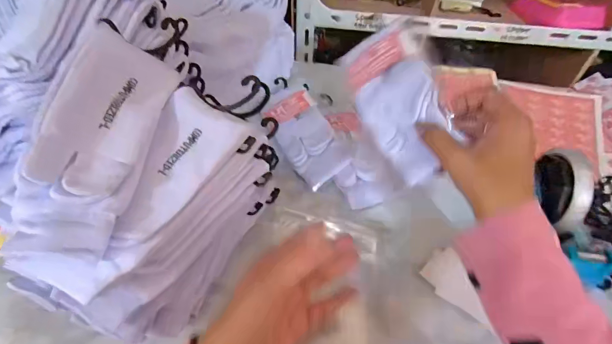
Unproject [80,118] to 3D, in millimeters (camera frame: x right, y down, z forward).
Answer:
(-173, -41, 268)

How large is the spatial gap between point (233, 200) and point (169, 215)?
0.213 feet

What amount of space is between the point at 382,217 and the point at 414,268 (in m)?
0.072

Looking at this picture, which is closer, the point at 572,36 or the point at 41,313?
the point at 41,313

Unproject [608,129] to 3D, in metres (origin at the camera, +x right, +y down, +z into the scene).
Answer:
(0.468, -0.066, 0.539)

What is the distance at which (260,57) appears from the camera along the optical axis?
52.0cm

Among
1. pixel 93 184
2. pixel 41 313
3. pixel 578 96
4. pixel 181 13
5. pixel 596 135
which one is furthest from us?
pixel 578 96

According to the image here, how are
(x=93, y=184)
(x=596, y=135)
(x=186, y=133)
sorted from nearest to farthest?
(x=93, y=184) → (x=186, y=133) → (x=596, y=135)

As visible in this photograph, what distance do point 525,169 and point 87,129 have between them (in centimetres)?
33.6

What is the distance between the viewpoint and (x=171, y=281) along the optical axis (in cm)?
29.8

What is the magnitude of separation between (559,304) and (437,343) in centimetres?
14.2

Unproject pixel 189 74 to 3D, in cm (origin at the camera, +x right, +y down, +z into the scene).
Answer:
(-12.5, -10.5, 37.4)

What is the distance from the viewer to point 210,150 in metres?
0.293

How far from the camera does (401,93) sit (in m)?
0.326

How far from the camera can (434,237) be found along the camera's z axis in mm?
408

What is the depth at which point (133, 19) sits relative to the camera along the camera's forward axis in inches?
12.23

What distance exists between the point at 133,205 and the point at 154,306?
9.0 centimetres

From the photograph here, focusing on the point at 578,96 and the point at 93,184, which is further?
the point at 578,96

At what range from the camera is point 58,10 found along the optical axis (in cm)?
28.8

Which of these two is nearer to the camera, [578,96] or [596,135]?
[596,135]

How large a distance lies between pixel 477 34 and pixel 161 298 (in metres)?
0.668

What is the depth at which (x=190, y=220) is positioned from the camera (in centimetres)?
29.1

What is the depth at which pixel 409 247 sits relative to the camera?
408mm
